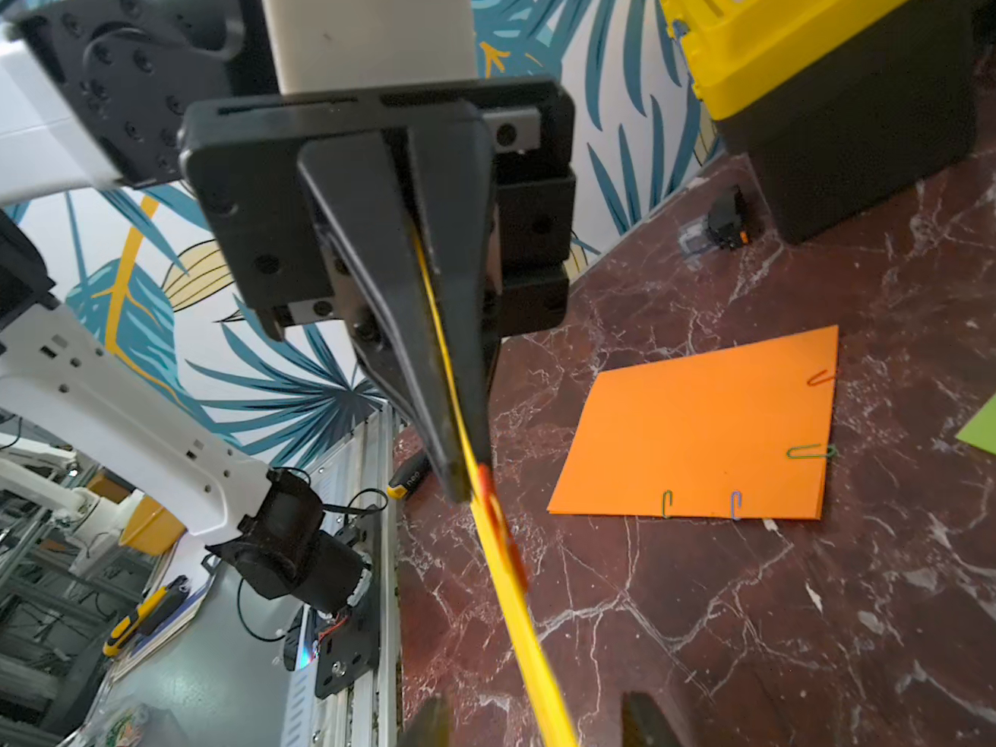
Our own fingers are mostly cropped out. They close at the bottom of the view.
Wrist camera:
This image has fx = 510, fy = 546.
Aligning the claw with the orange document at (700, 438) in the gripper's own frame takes 5 inches right and 4 inches down.
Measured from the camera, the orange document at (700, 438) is 15 inches away.
